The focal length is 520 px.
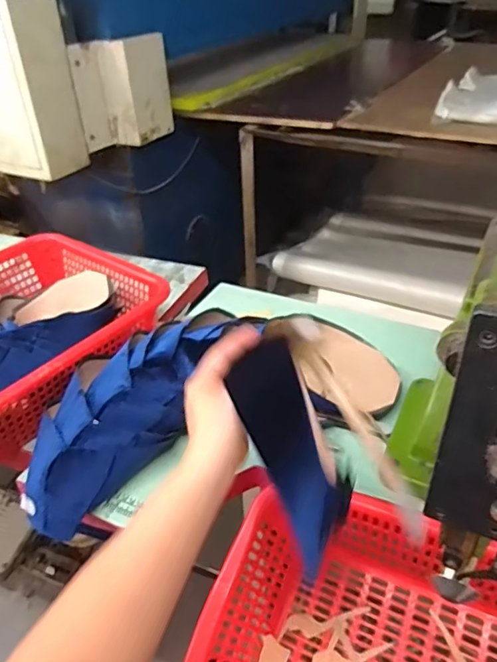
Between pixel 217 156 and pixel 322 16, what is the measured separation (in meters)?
1.285

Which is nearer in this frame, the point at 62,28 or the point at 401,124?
the point at 62,28

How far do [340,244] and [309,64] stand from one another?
663 mm

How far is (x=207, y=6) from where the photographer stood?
1.647m

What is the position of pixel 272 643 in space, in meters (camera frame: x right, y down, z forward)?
(0.028, 0.366, 0.609)

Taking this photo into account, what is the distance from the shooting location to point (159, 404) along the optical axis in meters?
0.604

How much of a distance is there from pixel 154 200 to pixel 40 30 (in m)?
0.544

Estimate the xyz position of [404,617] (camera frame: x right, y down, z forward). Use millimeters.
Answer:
(181, 332, 601)

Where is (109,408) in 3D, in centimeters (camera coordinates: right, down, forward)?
(-15.6, 8.7, 58.2)

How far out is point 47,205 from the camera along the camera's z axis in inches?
61.74

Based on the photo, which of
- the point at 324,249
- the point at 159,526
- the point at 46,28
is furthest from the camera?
the point at 324,249

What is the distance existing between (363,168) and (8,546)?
1.738 meters

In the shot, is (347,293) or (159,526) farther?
(347,293)

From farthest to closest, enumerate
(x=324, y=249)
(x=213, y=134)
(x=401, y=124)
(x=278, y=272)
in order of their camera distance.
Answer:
1. (x=324, y=249)
2. (x=278, y=272)
3. (x=213, y=134)
4. (x=401, y=124)

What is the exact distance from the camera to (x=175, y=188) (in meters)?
1.592

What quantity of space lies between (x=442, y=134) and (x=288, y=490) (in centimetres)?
112.2

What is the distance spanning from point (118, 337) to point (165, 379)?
0.121 meters

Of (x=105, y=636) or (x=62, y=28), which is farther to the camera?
(x=62, y=28)

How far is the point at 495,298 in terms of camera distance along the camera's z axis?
235 millimetres

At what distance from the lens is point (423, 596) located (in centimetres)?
60.6

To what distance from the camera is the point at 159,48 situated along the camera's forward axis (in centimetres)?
130.2

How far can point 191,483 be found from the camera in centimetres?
42.5

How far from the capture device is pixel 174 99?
145.8 centimetres
